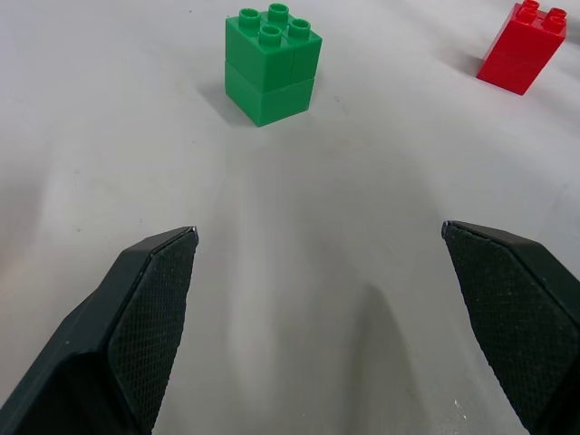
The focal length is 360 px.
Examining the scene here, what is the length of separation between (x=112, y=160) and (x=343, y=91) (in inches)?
5.06

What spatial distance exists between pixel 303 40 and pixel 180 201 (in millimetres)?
86

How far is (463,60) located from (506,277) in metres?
0.230

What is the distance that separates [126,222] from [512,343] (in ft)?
0.409

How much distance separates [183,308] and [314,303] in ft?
0.158

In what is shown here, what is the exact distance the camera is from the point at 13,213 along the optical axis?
0.129m

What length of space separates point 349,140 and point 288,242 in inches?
2.82

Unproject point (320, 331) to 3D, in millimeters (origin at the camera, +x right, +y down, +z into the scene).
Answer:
(9, 37, 116)

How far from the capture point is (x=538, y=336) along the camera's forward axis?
0.063 metres

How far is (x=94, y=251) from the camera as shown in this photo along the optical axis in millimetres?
123

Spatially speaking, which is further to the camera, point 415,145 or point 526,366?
point 415,145

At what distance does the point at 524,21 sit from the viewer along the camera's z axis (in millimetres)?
206

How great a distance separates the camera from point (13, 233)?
124 millimetres

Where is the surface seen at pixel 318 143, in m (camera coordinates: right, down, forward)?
(0.013, -0.037, 0.175)

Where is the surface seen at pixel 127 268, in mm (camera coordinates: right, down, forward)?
(-32, 10, 70)

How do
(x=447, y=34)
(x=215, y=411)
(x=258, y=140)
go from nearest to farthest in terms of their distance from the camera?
(x=215, y=411) → (x=258, y=140) → (x=447, y=34)

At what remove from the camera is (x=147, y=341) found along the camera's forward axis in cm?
6.7

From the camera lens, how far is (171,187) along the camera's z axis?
0.145m

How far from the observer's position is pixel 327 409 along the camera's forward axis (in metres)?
0.102

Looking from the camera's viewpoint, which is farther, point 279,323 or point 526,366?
point 279,323

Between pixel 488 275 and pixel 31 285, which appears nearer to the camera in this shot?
pixel 488 275

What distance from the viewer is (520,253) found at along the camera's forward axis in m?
0.072

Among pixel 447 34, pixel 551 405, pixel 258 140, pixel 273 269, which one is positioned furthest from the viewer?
pixel 447 34
